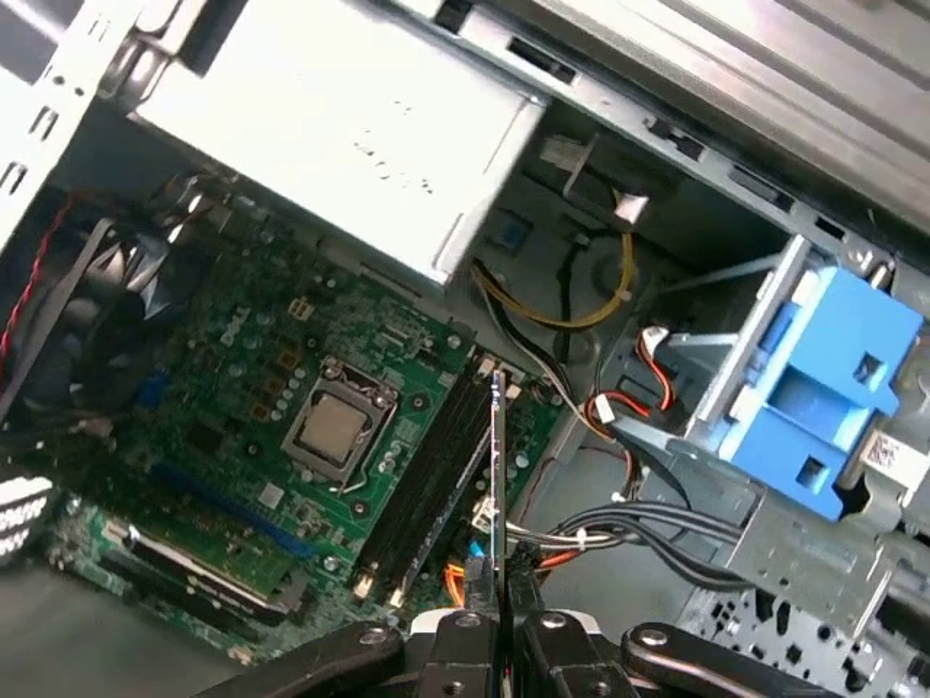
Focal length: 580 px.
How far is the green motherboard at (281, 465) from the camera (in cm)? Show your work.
Actual size ≈ 24.5 cm
Edge pixels: (187, 630), (384, 286)
Apparent size = √((384 - 187)² + (630 - 286)²) = 396 px
Depth = focal length · actual size / apparent size = 580 · 24.5 / 396 = 35.9 cm
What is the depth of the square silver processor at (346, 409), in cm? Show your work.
Actual size ≈ 6.8 cm
Edge pixels: (313, 473), (365, 374)
Apparent size = √((365 - 313)² + (473 - 374)²) = 112 px
Depth = focal length · actual size / apparent size = 580 · 6.8 / 112 = 35.2 cm
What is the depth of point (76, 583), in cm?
34.6
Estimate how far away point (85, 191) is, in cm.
21.8
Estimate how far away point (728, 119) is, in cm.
19.8
